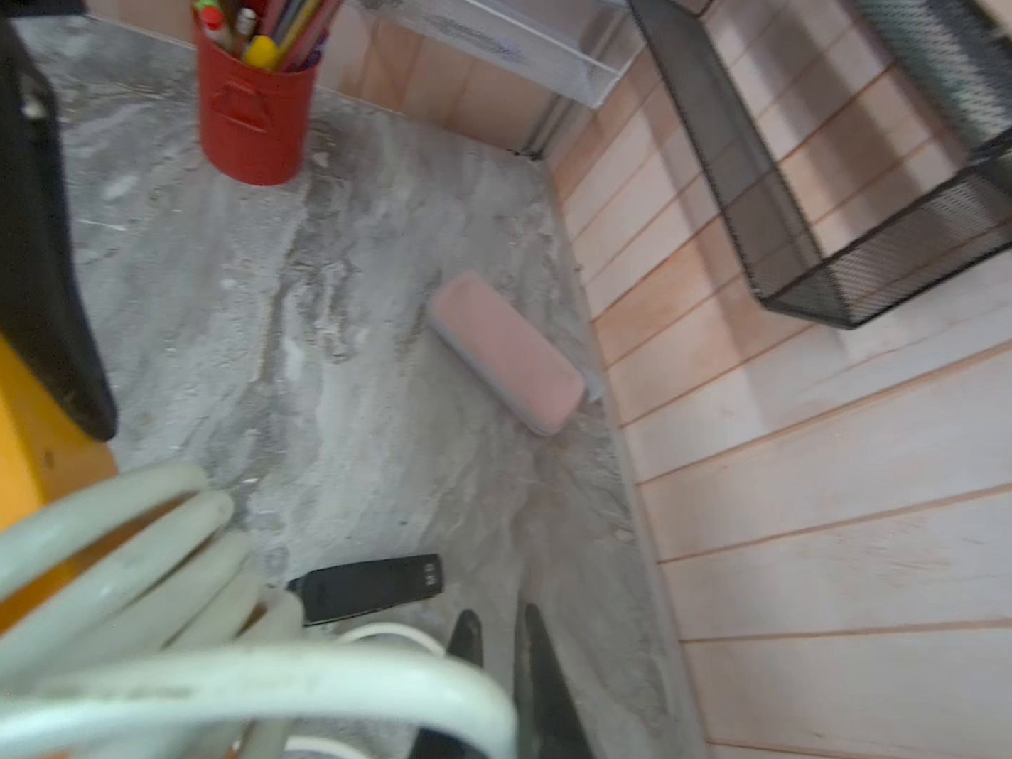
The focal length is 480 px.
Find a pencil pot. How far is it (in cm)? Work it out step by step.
Location: (253, 104)
Opposite edges: (199, 98), (308, 118)
Span in pixels = √((308 − 199)² + (118 − 98)²) = 111 px
True span ≈ 8.8 cm
Distance = focal length × true span / span in pixels = 480 × 8.8 / 111 = 38.1 cm
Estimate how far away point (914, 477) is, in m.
0.341
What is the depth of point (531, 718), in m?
0.066
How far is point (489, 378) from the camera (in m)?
0.459
